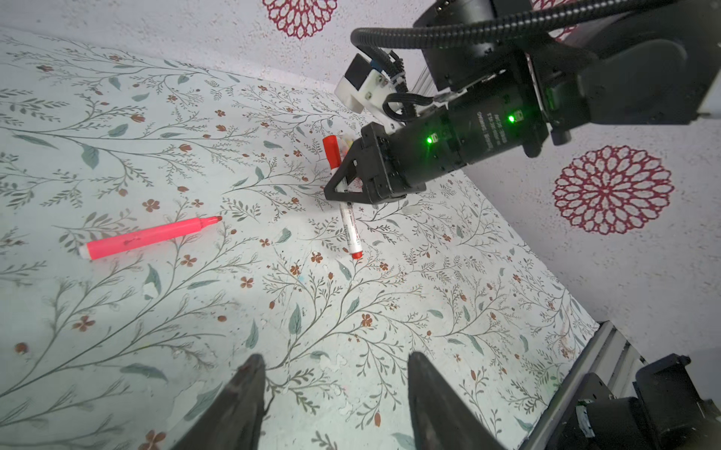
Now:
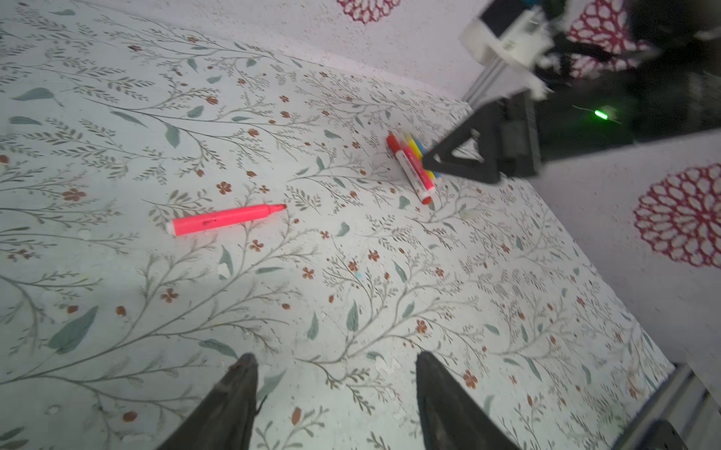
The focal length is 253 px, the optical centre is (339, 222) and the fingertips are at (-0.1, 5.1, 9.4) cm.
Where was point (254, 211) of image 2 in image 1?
[184, 225]
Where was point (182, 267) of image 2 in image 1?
[100, 292]
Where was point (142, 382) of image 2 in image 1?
[48, 422]
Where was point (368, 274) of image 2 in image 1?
[312, 276]
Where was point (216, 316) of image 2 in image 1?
[141, 339]
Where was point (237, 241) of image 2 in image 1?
[166, 258]
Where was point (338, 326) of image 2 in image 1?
[279, 331]
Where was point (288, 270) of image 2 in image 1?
[225, 281]
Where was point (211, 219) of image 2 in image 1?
[134, 238]
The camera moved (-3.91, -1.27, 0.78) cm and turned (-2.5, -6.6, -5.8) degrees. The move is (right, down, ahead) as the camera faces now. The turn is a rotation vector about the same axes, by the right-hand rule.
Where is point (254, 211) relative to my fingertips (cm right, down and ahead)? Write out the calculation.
In image 1: (184, 225)
Lens distortion: small
With the camera's turn undone = (184, 225) rotated by (2.5, 6.6, 5.8) degrees = (222, 201)
Shift in x = 222 - 254 = -32 px
Pixels from centre = 222 - 339 = -117 px
Depth = (focal length * move right - pixels from centre * move ahead) / shift = (253 * (-3.91) - (-117) * 0.78) / (-32) = (-989.23 - (-91.26)) / (-32) = -897.97 / (-32) = 28.1 cm
Right of the camera = (x - centre x) * depth / focal length = (254 - 339) * 28.1 / 253 = -9.4 cm
Down from the camera = (y - centre y) * depth / focal length = (211 - 222) * 28.1 / 253 = -1.2 cm
Offset = (right, down, depth) - fingertips = (-9.4, -1.2, 28.1) - (-0.1, 5.1, 9.4) = (-9.3, -6.3, 18.7) cm
Between the fingers? no
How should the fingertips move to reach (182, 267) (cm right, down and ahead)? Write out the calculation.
In image 1: (100, 292)
Lens distortion: small
With the camera's turn undone = (100, 292) rotated by (2.5, 6.6, 5.8) degrees = (147, 254)
Shift in x = 147 - 182 = -35 px
Pixels from centre = 147 - 339 = -192 px
Depth = (focal length * move right - pixels from centre * move ahead) / shift = (253 * (-3.91) - (-192) * 0.78) / (-35) = (-989.23 - (-149.76)) / (-35) = -839.47 / (-35) = 24.0 cm
Right of the camera ≈ -14.8 cm
Down from the camera ≈ 4.0 cm
Offset = (right, down, depth) - fingertips = (-14.8, 4.0, 24.0) - (-0.1, 5.1, 9.4) = (-14.7, -1.1, 14.6) cm
Between the fingers? no
